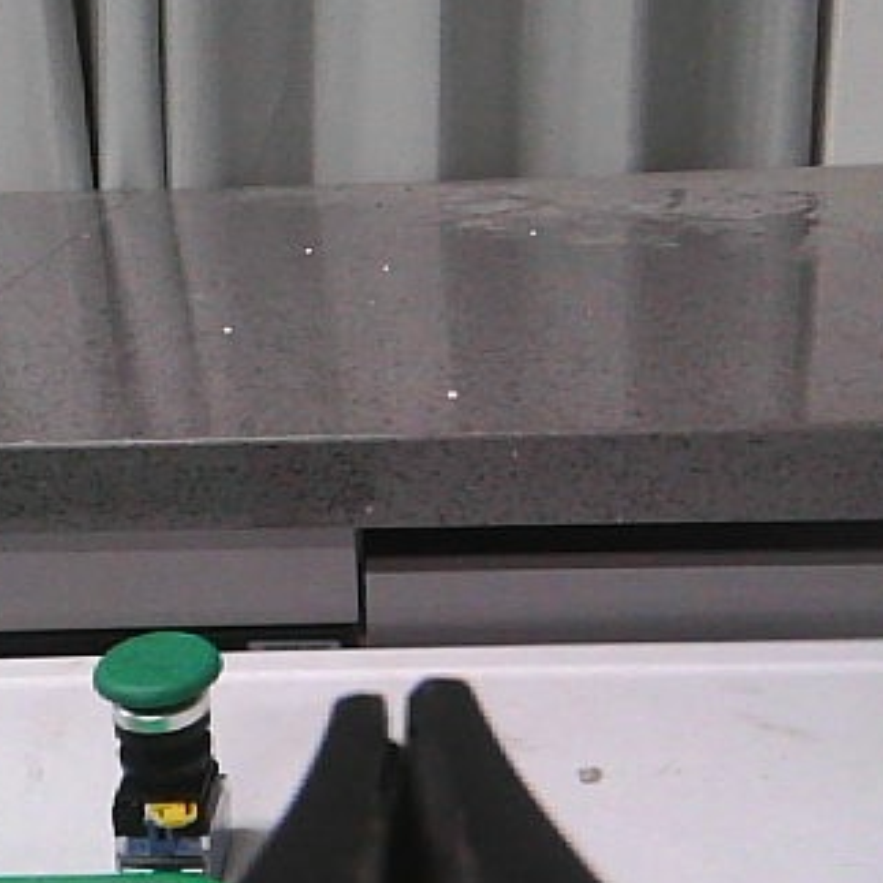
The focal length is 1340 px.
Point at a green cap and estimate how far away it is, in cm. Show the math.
Pixel: (157, 671)
Opposite edges: (97, 671), (220, 671)
Apparent span = 220 - 97 = 123 px
Real span: about 3.8 cm
Distance from the camera = focal length * real span / apparent span = 1340 * 3.8 / 123 = 41.4 cm
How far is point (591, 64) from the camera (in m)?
1.13
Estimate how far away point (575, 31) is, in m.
1.13
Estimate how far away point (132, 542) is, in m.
0.56
